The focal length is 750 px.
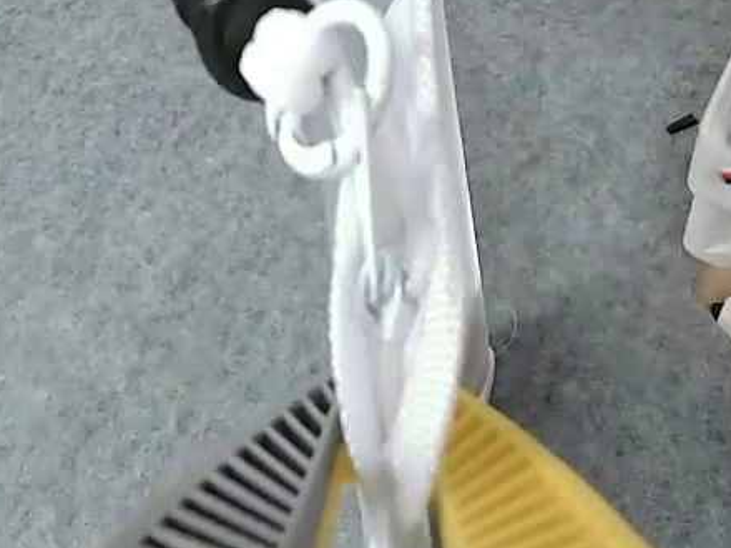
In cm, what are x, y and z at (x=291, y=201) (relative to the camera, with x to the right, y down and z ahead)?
(-3.6, -3.6, 37.3)

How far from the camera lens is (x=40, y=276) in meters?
0.391

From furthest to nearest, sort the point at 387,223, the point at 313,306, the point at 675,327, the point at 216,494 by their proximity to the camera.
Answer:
the point at 313,306
the point at 675,327
the point at 387,223
the point at 216,494

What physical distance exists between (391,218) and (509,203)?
22.7 centimetres

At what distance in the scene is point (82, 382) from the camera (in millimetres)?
355

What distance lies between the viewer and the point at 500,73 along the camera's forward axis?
0.375 meters

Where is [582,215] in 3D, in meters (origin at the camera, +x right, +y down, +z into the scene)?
(0.096, -0.026, 0.328)

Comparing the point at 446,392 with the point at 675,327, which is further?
the point at 675,327

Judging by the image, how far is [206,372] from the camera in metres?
0.341

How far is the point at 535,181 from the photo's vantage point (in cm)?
34.2

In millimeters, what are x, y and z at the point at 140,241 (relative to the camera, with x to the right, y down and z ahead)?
(-112, -16, 385)

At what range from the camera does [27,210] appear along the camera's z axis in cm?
41.6

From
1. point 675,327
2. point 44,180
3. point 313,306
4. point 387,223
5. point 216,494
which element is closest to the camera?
point 216,494

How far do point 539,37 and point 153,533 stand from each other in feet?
1.129

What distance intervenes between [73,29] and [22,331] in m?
0.205

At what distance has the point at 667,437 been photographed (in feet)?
0.910

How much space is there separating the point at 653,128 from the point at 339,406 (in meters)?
0.277

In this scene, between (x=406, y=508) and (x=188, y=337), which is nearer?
(x=406, y=508)

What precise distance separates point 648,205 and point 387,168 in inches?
8.97

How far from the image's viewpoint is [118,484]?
1.074 feet

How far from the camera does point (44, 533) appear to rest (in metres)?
0.326

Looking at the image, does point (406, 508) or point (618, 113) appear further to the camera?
point (618, 113)

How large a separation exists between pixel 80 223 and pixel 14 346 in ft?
0.227
